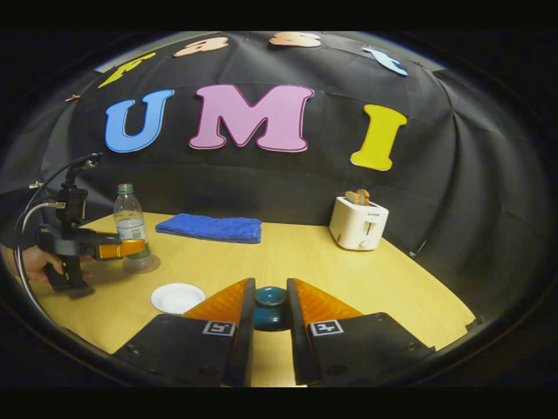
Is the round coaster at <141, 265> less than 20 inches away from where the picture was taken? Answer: Yes
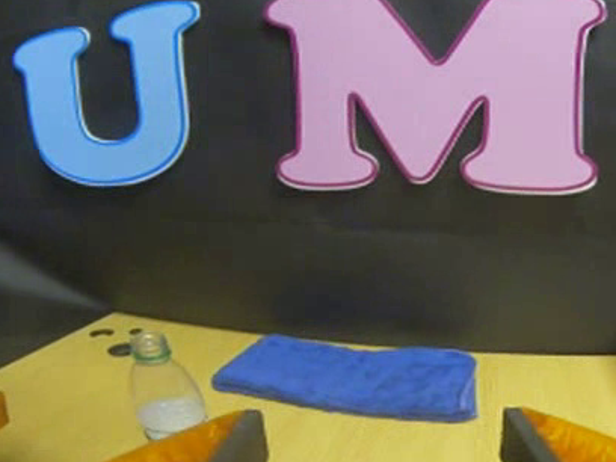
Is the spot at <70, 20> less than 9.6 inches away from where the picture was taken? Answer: No
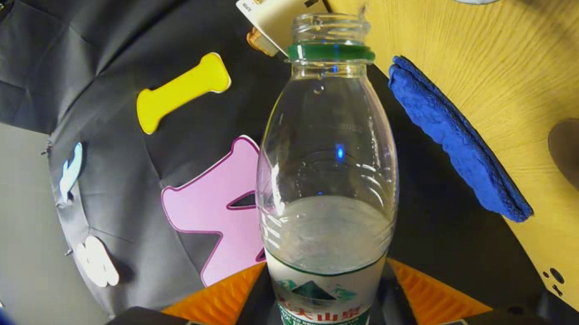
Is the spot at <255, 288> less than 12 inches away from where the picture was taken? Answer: Yes
